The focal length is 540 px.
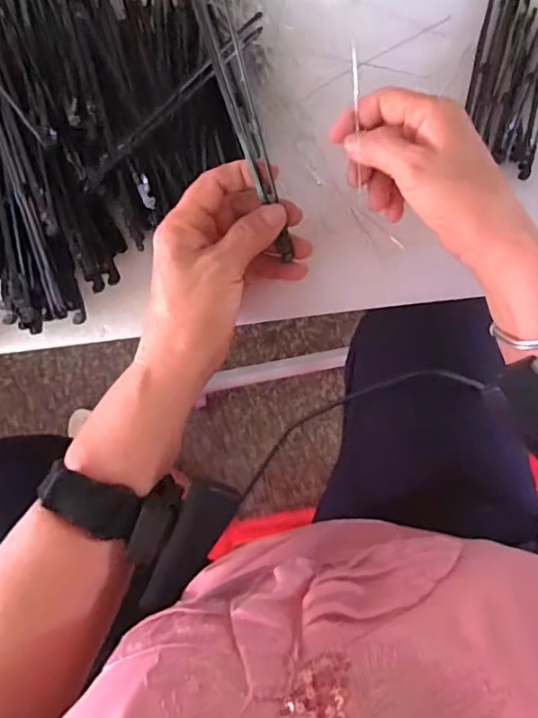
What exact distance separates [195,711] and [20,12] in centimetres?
44.5

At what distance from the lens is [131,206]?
35.7 cm

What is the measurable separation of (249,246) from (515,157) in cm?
21.7

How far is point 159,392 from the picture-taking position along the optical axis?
0.305 meters

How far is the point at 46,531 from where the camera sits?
300mm

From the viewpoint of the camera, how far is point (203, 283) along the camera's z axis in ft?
0.988

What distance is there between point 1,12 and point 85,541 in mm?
370

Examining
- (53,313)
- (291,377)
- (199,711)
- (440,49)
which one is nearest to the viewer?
(199,711)

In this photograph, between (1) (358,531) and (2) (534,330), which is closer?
(2) (534,330)

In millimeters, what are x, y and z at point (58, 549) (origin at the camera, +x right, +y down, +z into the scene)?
(-106, 95, 301)

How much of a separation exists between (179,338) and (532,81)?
333 mm

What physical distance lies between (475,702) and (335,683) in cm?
5.1

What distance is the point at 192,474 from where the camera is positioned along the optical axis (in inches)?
41.80

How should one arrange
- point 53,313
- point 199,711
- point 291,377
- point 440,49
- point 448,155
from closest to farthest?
point 199,711
point 448,155
point 53,313
point 440,49
point 291,377

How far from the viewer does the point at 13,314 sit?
364 millimetres

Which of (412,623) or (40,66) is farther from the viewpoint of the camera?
(40,66)

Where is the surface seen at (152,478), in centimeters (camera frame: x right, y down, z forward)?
(-6.3, 6.4, 31.8)

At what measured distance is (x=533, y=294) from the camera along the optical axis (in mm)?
292

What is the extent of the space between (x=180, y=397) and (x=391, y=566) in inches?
5.56

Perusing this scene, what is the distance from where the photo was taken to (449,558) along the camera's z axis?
0.839ft

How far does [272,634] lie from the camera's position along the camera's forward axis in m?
0.236

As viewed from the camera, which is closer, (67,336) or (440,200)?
(440,200)

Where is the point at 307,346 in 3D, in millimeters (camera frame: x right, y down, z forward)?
(80, -29, 1099)
